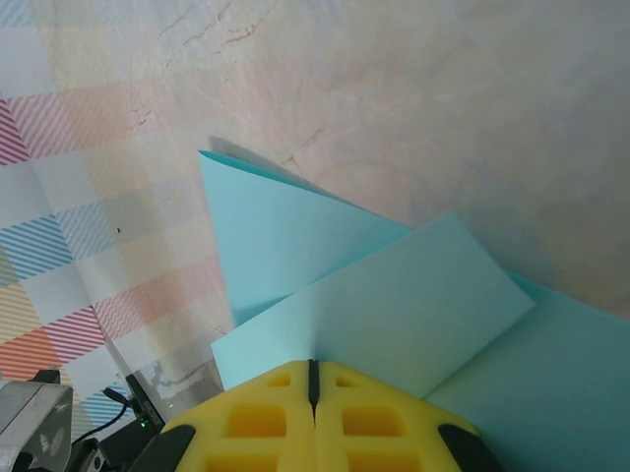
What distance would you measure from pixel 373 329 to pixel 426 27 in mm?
50

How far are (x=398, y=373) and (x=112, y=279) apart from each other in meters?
0.317

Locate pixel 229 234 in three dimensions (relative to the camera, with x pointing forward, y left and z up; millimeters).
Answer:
(104, 22, 1)

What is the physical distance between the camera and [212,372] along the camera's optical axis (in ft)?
0.598

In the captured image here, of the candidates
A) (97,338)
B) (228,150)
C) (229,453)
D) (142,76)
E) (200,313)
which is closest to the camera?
(229,453)

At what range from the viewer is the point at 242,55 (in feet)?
0.240

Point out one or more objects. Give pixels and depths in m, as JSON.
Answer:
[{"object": "paper", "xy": [394, 305], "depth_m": 0.065}]

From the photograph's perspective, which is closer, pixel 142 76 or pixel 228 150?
pixel 228 150

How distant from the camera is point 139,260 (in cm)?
21.5

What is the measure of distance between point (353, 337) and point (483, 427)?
27mm

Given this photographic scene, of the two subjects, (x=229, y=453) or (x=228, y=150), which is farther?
(x=228, y=150)

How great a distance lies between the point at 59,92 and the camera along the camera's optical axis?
21.7 centimetres

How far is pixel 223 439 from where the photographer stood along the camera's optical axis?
0.199 feet

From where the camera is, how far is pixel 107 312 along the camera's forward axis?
47.6 cm

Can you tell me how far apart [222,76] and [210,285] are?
0.079 meters

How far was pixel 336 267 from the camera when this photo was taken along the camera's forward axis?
7.5 cm

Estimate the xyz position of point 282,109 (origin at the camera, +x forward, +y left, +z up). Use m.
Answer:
(0.070, 0.005, 0.023)

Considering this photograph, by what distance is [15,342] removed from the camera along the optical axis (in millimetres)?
613
